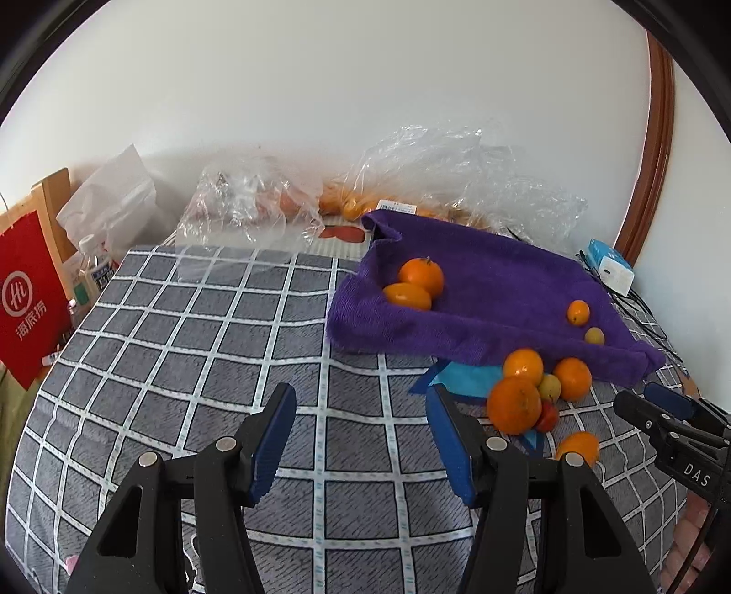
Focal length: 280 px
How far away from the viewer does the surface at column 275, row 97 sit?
14.0 inches

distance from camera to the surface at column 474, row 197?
16.2 inches

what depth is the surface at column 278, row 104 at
14.3 inches

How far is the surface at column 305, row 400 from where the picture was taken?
6.6 inches

